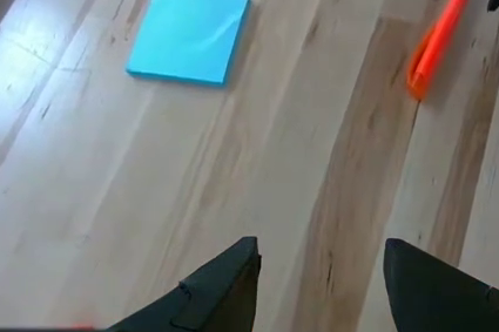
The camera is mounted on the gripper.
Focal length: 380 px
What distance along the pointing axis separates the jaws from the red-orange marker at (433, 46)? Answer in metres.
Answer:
roughly 0.167 m
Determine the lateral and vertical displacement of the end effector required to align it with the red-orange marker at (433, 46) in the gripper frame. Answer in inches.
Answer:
right by 3.2 in, up by 2.4 in
